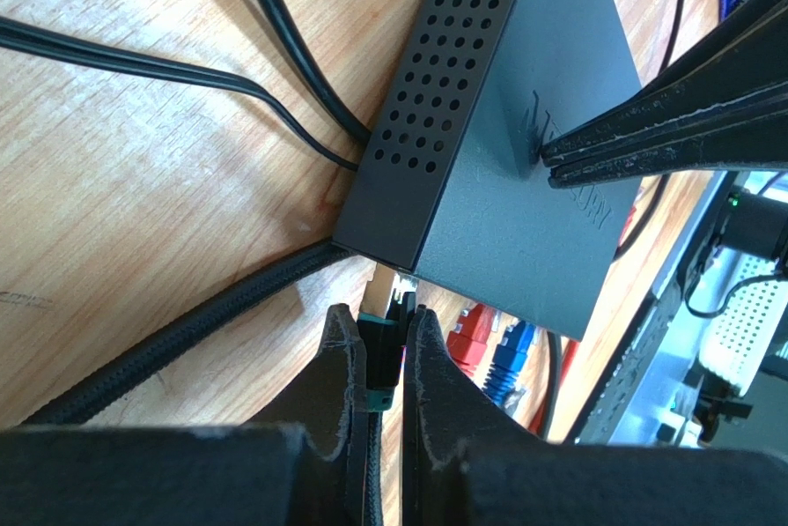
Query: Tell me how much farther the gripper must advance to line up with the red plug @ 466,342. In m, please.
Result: 0.015
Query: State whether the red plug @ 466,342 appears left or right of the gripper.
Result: right
